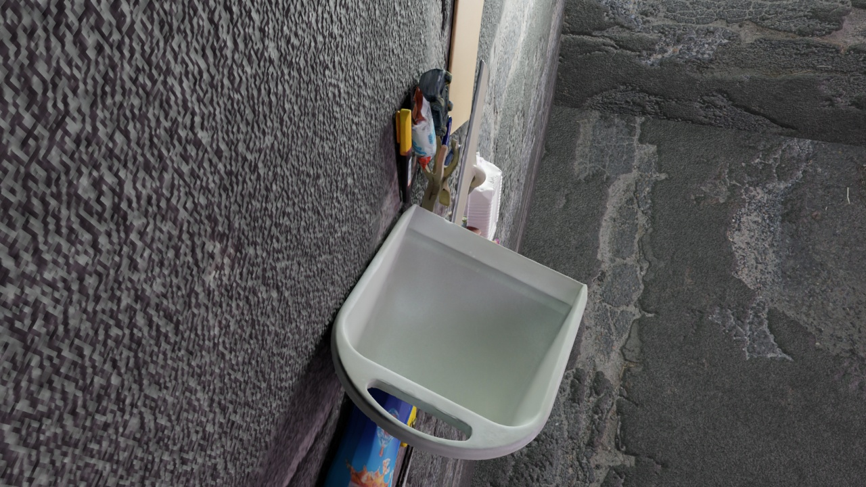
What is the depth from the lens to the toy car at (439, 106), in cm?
69.4
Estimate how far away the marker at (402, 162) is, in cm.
65.1
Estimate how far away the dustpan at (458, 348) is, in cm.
58.1
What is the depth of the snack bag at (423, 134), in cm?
67.1
